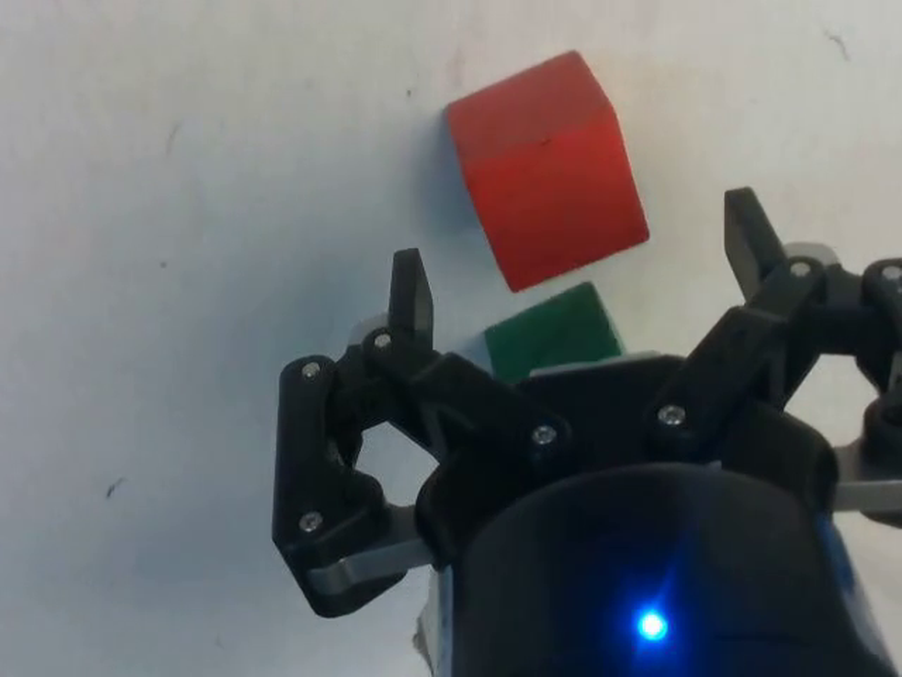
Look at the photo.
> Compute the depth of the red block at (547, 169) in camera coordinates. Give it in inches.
About 10.1 in.
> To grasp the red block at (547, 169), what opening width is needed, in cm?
Just about 4.8 cm.
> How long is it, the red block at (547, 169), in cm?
6.8 cm, roughly.
